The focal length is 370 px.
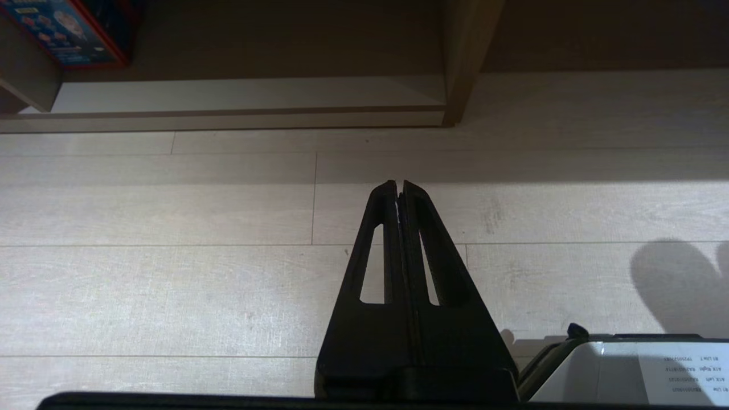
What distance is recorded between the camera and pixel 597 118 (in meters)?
0.768

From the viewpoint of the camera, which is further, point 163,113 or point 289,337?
point 163,113

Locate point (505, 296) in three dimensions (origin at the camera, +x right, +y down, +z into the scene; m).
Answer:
(0.245, 0.157, 0.655)

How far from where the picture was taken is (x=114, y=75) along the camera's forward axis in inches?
29.38

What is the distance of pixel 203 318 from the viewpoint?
655 millimetres

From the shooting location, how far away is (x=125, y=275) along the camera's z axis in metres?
0.685

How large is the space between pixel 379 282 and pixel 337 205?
0.571 feet

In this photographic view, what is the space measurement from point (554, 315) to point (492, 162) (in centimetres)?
30.7

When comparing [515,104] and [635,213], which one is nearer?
[635,213]

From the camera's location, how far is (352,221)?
708mm

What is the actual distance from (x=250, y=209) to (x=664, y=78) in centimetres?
91.5

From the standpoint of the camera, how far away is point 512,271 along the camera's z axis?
2.198ft

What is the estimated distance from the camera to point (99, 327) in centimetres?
65.3

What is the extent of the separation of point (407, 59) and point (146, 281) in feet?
2.152

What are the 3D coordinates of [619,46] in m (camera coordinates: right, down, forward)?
(0.564, -0.361, 0.824)

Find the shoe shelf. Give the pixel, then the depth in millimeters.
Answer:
(245, 94), 724 millimeters

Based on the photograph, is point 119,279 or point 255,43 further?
point 255,43

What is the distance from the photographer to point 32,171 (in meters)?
0.763
